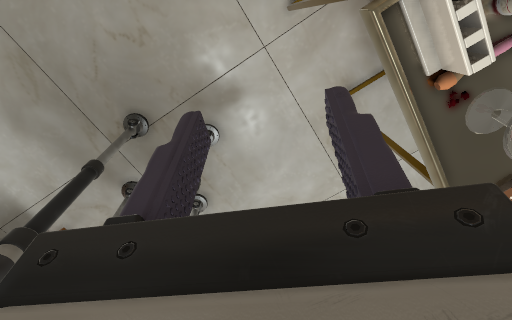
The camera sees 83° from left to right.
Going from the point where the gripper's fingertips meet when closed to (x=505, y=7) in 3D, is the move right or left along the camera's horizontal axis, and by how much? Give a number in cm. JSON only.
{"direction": "right", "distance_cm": 29.7}

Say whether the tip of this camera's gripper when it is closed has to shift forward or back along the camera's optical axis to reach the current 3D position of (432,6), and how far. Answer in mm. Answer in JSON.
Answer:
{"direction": "forward", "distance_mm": 184}

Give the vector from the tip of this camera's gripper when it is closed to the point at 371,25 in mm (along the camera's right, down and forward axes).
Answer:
(139, -145, 212)

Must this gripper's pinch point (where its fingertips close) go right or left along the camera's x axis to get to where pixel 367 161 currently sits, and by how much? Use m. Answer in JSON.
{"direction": "right", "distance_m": 0.031}

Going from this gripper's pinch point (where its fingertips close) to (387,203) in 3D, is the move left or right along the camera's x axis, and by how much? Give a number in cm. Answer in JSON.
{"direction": "right", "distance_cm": 2.4}

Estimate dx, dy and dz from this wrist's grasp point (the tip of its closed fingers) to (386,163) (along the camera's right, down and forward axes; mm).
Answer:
(36, 23, -62)

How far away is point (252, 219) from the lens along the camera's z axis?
66 mm

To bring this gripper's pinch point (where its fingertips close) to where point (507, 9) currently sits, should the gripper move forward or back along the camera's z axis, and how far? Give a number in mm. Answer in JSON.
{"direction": "forward", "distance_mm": 201}

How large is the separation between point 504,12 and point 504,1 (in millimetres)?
15

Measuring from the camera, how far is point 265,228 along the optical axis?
0.06 metres

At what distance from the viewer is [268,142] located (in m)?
1.23

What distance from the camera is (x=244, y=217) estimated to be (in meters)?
0.07

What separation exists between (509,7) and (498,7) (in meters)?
0.02

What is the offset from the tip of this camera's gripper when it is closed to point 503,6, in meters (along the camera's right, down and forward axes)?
(0.296, -0.164, 0.203)

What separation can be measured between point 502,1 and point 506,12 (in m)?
0.01

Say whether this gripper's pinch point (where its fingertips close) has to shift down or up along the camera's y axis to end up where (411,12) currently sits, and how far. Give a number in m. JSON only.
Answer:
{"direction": "up", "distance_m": 0.159}

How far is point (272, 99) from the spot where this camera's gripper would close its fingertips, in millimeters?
1023

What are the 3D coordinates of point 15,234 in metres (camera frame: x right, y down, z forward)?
(-0.437, 0.135, 0.531)

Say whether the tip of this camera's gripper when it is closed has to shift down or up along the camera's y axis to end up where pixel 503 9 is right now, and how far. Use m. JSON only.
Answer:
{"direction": "up", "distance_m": 0.161}

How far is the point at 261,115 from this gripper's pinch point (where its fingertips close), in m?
1.04
